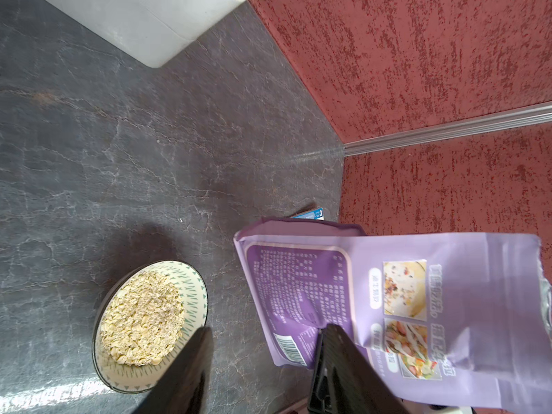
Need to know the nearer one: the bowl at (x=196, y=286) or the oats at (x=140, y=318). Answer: Should be the oats.
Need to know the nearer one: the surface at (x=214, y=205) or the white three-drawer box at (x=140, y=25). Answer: Should be the white three-drawer box at (x=140, y=25).
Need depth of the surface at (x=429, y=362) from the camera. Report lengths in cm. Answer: Roughly 18 cm.
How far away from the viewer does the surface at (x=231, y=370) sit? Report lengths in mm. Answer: About 387 mm.
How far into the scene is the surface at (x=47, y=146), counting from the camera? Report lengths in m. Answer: Roughly 0.21 m from the viewpoint.
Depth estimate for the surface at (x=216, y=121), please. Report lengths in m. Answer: About 0.37 m.
